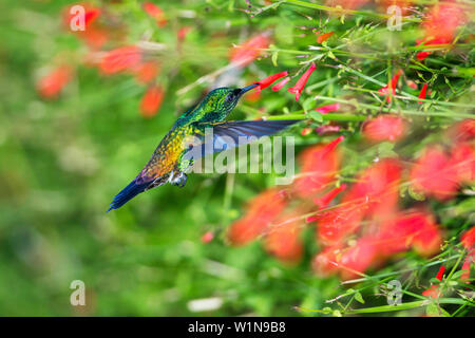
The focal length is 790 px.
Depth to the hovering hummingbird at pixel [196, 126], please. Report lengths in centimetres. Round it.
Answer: The hovering hummingbird at pixel [196, 126] sits about 36cm away.
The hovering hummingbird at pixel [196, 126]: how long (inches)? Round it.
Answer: I'd guess 3in.
